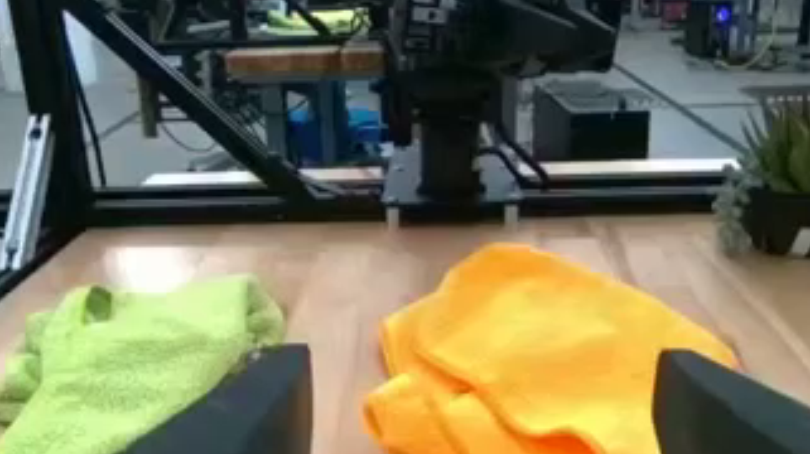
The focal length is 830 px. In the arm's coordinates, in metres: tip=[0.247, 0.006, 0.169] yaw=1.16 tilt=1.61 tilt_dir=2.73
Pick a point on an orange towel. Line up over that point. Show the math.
Orange towel: pixel (541, 409)
Going straight down, the gripper lands: below the picture
Error right in the picture ≈ 0.049 m
Error up in the picture ≈ 0.283 m
Picture right, in the arm's axes = (cos(yaw), sin(yaw)) = (cos(1.16), sin(1.16)) = (0.399, 0.917)
Picture up, in the arm's axes = (-sin(yaw), cos(yaw)) = (-0.917, 0.399)
Move = error right · picture right + error up · picture up = 0.049 · (0.399, 0.917) + 0.283 · (-0.917, 0.399) = (-0.240, 0.158) m
New position = tip + move = (0.247, 0.006) + (-0.240, 0.158) = (0.007, 0.164) m
Distance to move = √((-0.240)² + 0.158²) = 0.287 m
Lined up before the move (within 0.02 m)? 0.287 ≥ 0.02, so no
